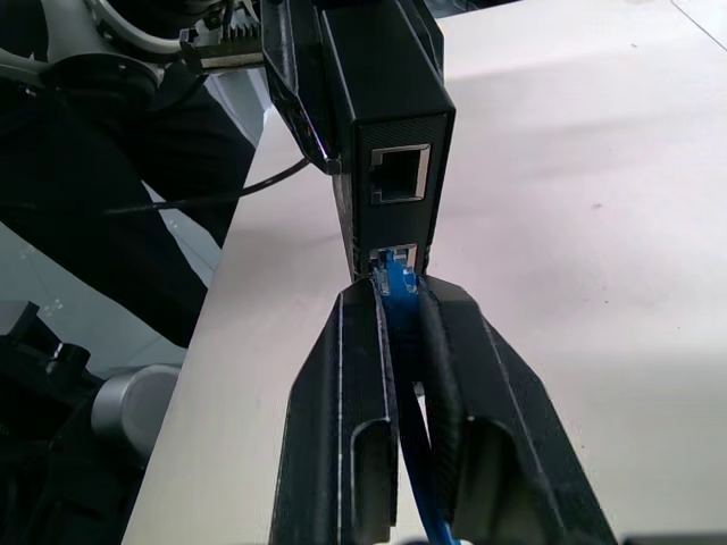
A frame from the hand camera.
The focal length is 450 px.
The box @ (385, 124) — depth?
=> Close to 3.1 in.
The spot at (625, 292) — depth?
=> Close to 8.1 in.
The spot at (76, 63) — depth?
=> Close to 8.7 in.
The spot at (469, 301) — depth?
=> Close to 3.0 in.
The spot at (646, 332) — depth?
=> Close to 7.5 in.
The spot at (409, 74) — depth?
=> Close to 3.3 in.
